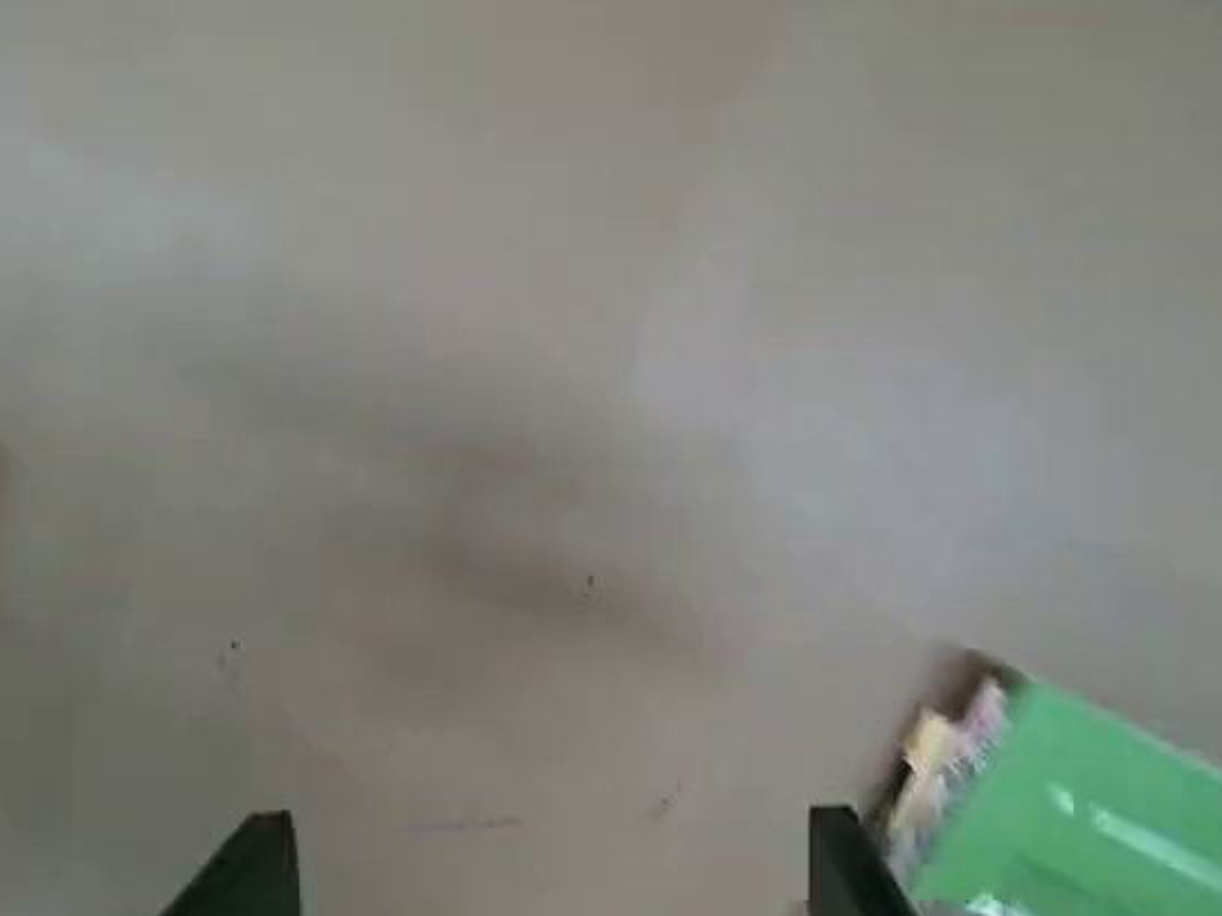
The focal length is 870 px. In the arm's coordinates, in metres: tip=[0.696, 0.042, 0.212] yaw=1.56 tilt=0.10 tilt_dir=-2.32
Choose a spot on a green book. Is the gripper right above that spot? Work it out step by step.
Green book: at (1097, 840)
Going straight down, the gripper lands at: (624, 616)
Offset right in the picture ≈ 0.170 m
Offset up in the picture ≈ -0.073 m
Picture right, in the arm's axes = (cos(yaw), sin(yaw)) = (cos(1.56), sin(1.56)) = (0.011, 1.000)
Picture up, in the arm's axes = (-sin(yaw), cos(yaw)) = (-1.000, 0.011)
Move = offset right × picture right + offset up × picture up = 0.170 × (0.011, 1.000) + (-0.073) × (-1.000, 0.011) = (0.075, 0.169) m
Target = tip + move = (0.696, 0.042) + (0.075, 0.169) = (0.771, 0.211) m
Distance to move = √(0.075² + 0.169²) = 0.185 m
Lined up (within 0.02 m)? 0.185 ≥ 0.02, so no
